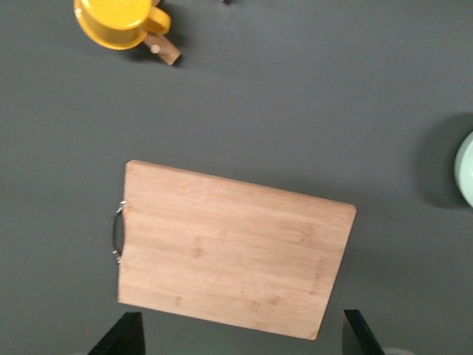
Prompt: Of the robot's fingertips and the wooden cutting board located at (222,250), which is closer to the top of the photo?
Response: the wooden cutting board located at (222,250)

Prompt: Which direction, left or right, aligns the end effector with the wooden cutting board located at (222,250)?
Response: left

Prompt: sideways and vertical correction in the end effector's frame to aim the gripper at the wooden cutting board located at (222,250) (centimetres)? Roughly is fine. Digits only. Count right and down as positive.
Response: [-5, 4]

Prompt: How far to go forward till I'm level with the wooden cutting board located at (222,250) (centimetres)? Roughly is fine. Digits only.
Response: 35

